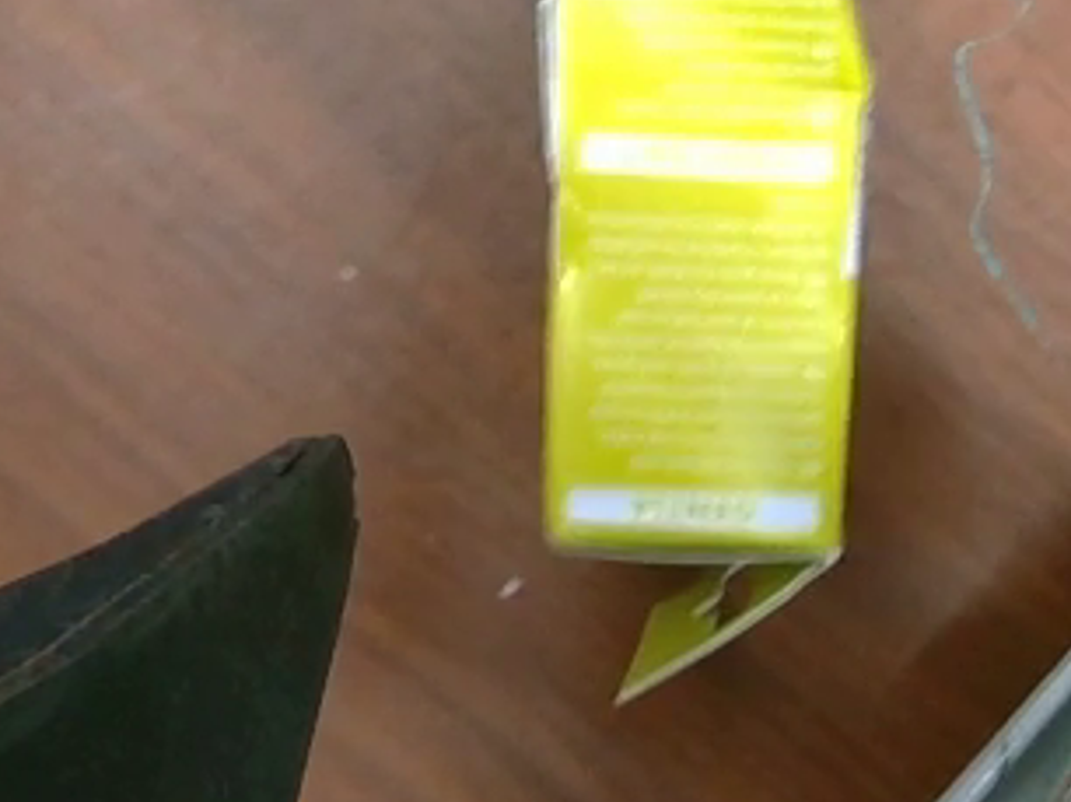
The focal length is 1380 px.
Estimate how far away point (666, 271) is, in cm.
14.7
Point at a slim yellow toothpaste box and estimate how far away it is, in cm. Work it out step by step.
Pixel: (694, 19)
Endpoints: (545, 58), (870, 75)
Size in the image = √((870 - 545)² + (75 - 58)²) = 325 px
Real size ≈ 3.5 cm
Depth = focal length × real size / size in the image = 1380 × 3.5 / 325 = 14.9 cm
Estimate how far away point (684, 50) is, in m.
0.145
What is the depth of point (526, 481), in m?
0.191
